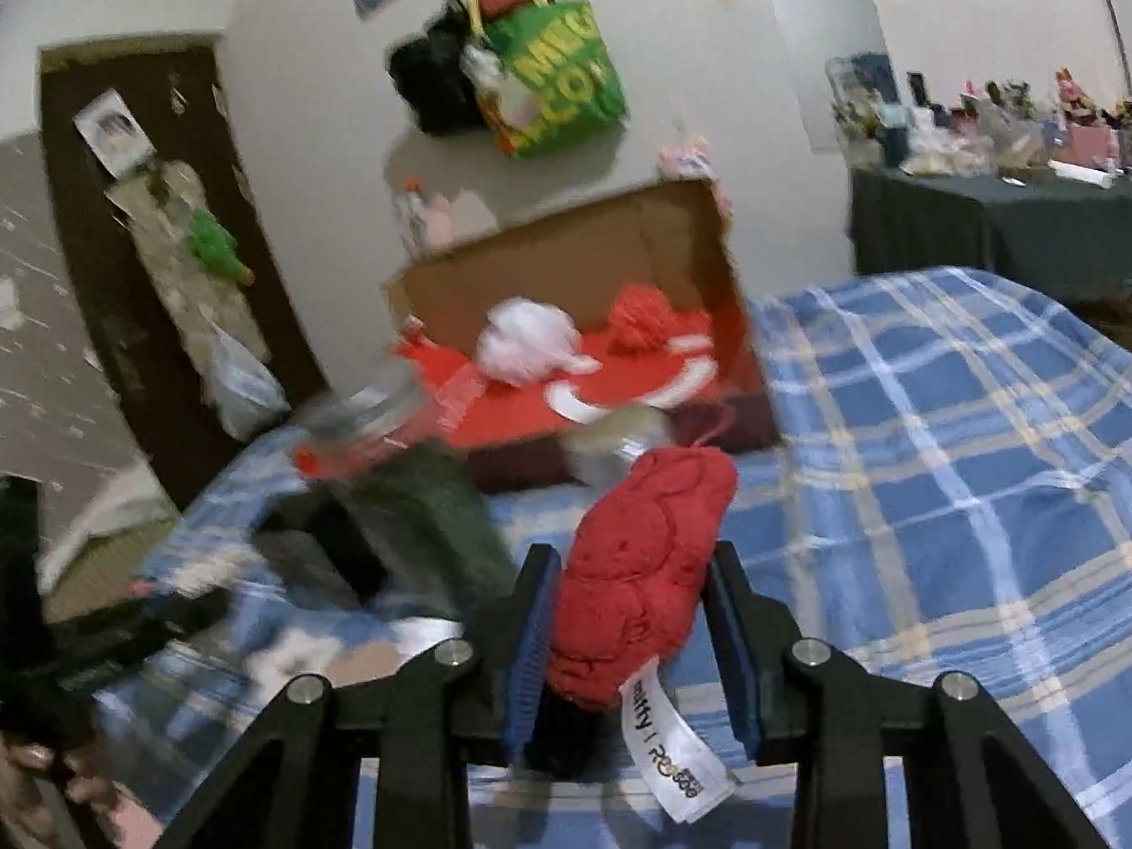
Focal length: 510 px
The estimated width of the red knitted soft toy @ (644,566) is 31 mm.
